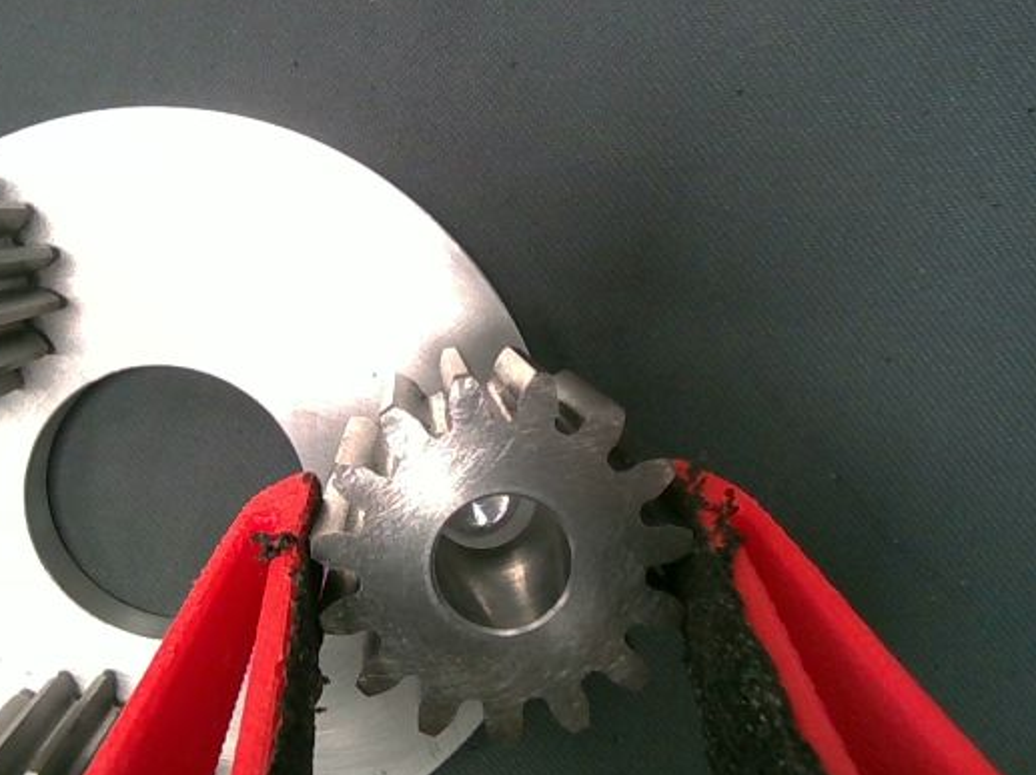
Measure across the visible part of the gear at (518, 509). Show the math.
Real size ≈ 4.3 cm
Endpoints: (426, 732), (573, 377)
Apparent size = √((573 − 426)² + (732 − 377)²) = 384 px
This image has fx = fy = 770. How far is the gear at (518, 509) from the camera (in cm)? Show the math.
Distance = focal length × real size ÷ apparent size = 770 × 4.3 ÷ 384 = 8.6 cm
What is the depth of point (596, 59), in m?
0.134
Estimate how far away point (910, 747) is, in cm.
6.2
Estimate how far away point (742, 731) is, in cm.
7.0
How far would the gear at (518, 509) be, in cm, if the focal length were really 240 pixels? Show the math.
Distance = focal length × real size ÷ apparent size = 240 × 4.3 ÷ 384 = 2.7 cm
